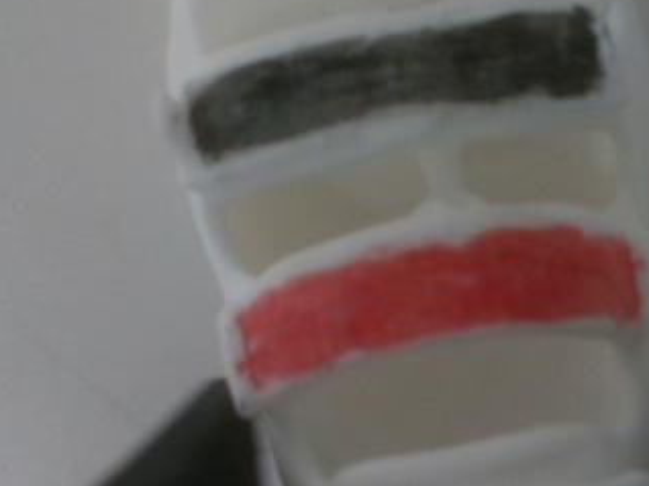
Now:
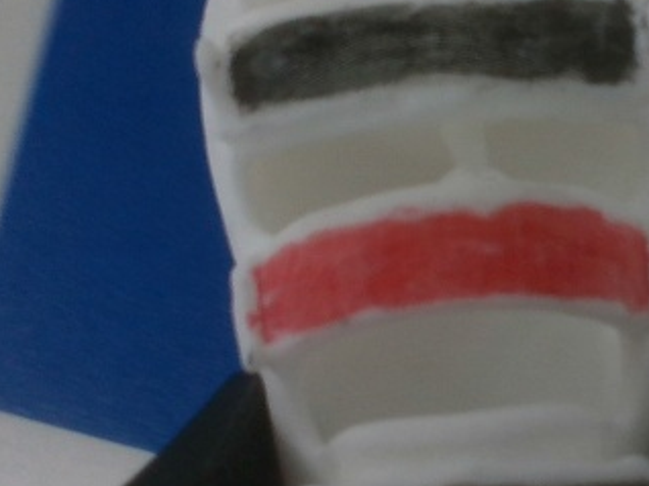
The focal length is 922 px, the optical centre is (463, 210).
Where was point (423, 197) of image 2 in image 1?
moved
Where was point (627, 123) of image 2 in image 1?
moved
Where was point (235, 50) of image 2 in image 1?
moved
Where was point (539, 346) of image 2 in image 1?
moved
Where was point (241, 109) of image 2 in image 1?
moved
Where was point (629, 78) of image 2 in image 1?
moved
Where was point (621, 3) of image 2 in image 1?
moved
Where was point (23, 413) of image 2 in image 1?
out of view
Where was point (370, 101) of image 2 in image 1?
moved
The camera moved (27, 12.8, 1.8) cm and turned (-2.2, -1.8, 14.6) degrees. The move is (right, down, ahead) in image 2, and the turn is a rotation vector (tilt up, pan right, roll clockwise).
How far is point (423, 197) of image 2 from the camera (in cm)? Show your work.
Same point in image 1: it moved, so can't triangulate
Depth by eye: about 8.6 cm
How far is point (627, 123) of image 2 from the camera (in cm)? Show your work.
Same point in image 1: it moved, so can't triangulate
Depth by eye: about 9.2 cm
